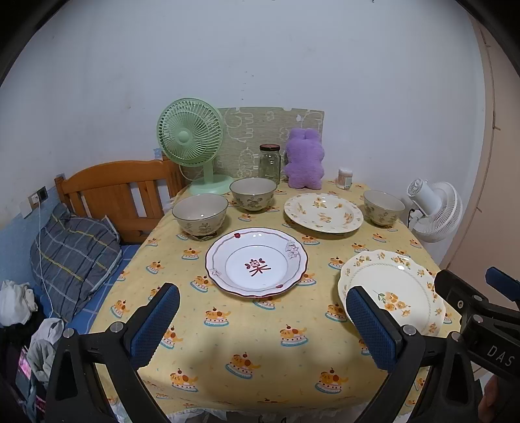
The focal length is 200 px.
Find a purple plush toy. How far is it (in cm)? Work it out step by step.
Pixel: (304, 159)
Endpoints: (283, 157), (323, 159)
Span in the image = √((323 − 283)² + (159 − 157)²) = 40 px
Real span ≈ 14.1 cm
Distance = focal length × real span / span in the image = 200 × 14.1 / 40 = 70.5 cm
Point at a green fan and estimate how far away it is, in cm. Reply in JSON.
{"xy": [192, 140], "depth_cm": 49.3}
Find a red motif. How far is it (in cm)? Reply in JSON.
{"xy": [256, 262], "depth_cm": 37.1}
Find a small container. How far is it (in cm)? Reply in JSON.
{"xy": [345, 178], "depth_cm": 67.4}
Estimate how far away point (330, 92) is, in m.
0.587
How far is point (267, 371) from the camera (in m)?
0.204
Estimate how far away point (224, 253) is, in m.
0.373
